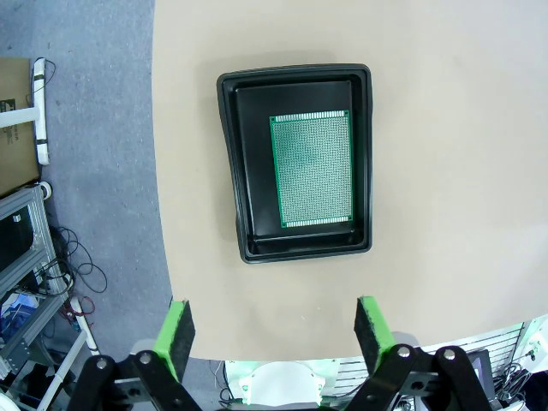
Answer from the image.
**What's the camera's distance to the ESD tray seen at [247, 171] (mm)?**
313mm

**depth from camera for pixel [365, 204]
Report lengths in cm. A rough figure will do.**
30cm

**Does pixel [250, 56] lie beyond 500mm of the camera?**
no

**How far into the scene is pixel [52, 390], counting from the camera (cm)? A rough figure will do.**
105cm

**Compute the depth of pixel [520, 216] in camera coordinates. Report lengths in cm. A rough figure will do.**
34cm

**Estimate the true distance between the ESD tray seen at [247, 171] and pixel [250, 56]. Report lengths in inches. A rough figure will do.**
5in

